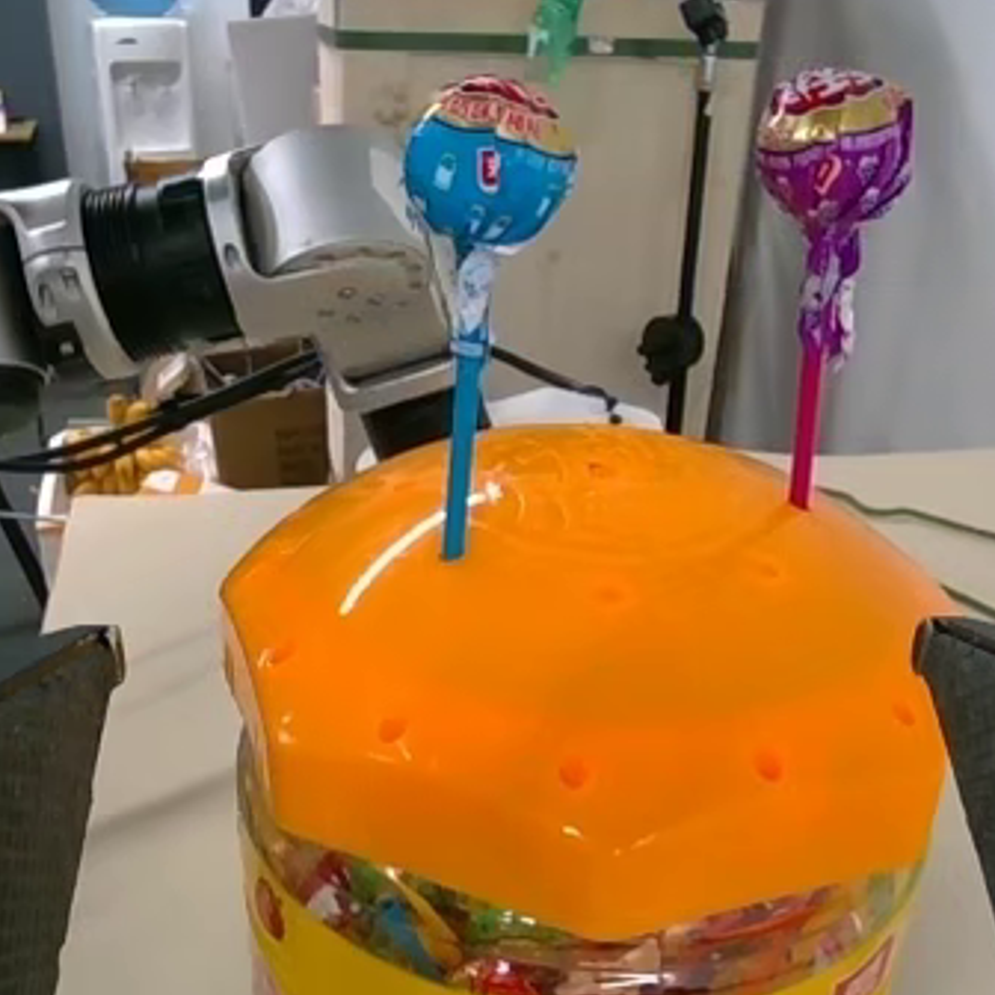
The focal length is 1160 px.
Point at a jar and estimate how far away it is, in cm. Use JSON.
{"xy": [590, 786], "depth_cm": 17.4}
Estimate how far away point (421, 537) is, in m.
0.212
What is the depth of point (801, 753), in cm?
17.8
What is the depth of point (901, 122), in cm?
19.1
